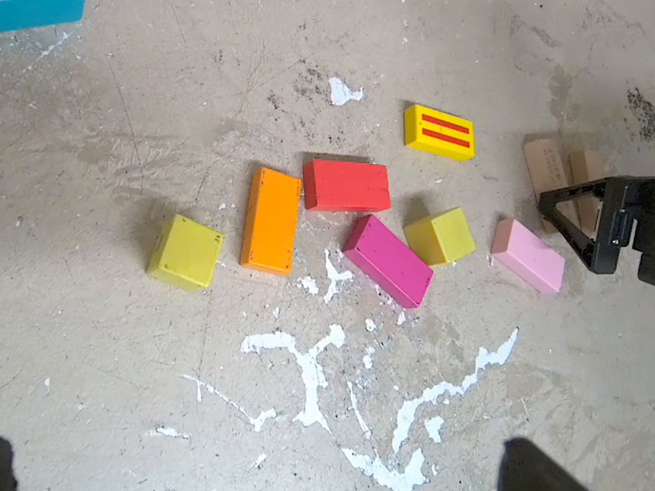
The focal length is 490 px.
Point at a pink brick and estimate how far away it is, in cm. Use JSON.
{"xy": [378, 252], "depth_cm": 32.7}
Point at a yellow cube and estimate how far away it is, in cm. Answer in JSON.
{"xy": [188, 242], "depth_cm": 26.0}
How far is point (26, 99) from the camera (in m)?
0.272
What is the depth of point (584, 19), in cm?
52.2
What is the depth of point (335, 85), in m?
0.364
